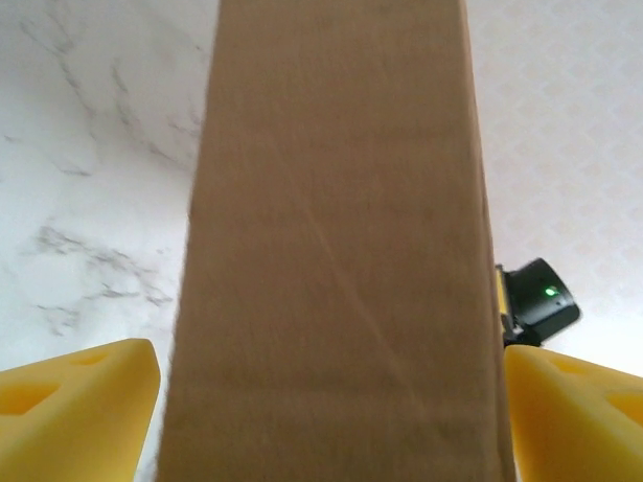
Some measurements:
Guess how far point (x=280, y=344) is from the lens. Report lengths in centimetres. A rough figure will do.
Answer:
7 centimetres
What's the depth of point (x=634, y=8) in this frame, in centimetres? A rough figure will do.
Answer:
64 centimetres
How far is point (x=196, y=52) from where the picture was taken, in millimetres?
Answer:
314 millimetres
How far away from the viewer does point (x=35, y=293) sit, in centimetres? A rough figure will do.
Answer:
20 centimetres
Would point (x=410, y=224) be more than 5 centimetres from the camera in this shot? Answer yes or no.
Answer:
yes
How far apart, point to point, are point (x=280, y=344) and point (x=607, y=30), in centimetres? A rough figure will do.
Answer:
83 centimetres
